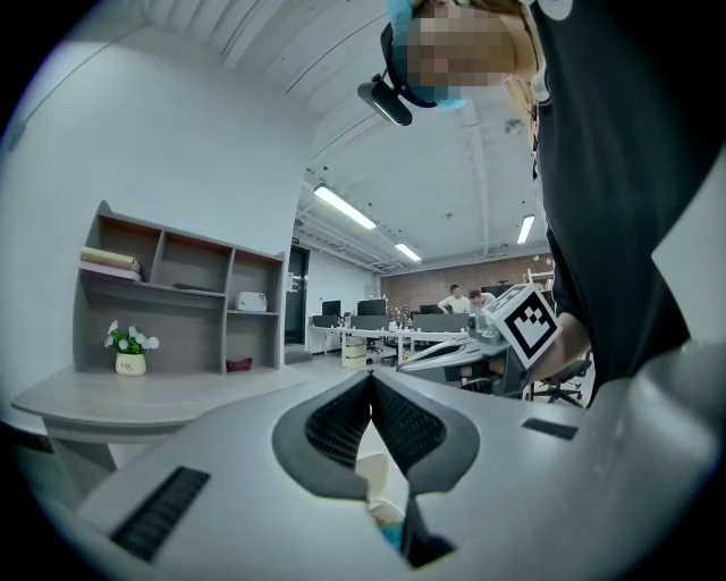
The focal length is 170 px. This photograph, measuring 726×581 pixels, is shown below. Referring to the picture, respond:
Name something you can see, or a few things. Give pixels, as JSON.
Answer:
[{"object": "wall shelf", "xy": [175, 299]}]

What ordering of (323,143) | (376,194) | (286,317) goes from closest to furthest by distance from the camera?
(323,143)
(376,194)
(286,317)

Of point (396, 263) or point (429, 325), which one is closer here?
point (429, 325)

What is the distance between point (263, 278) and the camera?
2.852ft

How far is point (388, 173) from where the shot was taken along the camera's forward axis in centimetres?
215.0

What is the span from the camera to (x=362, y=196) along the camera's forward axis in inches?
104.95

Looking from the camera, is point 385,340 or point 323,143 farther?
point 385,340

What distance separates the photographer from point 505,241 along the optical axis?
12.321 feet

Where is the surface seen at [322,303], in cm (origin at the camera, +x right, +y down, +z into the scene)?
(-104.7, 35.4, 403.1)

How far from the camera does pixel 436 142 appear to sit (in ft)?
5.220

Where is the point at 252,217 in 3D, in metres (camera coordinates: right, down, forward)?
(-0.653, -0.410, 0.838)

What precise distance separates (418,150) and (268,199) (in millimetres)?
1884

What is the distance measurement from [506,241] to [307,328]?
5.623 metres

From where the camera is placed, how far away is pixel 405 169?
2063 millimetres

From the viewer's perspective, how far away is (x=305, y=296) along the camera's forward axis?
4.126 metres

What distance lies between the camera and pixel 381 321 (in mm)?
2880

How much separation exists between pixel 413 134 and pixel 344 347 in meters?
3.574

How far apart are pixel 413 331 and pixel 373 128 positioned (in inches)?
106.37
